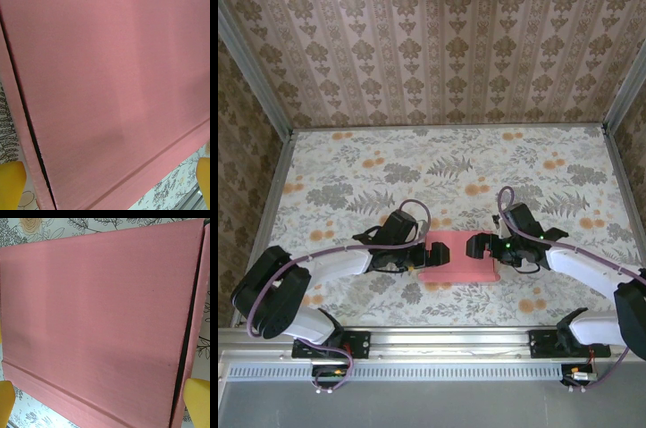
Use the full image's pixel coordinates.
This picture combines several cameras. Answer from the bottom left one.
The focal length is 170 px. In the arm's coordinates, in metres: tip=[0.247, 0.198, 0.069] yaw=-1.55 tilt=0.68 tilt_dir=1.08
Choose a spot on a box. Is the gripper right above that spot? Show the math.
Box: pixel (95, 318)
Going straight down, the gripper lands at: (118, 373)
Offset right in the image: about -0.018 m
Offset up in the image: about 0.035 m
Image right, in the arm's axes = (cos(yaw), sin(yaw)) = (cos(-1.55), sin(-1.55)) = (0.021, -1.000)
Image up, in the arm's axes = (-sin(yaw), cos(yaw)) = (1.000, 0.021)
Move = offset right * image right + offset up * image up = -0.018 * (0.021, -1.000) + 0.035 * (1.000, 0.021) = (0.035, 0.019) m
New position = tip + move = (0.247, 0.198) + (0.035, 0.019) = (0.282, 0.217) m
Distance to move = sqrt(0.035^2 + 0.019^2) = 0.040 m
Lined up (within 0.02 m)? 0.040 >= 0.02, so no
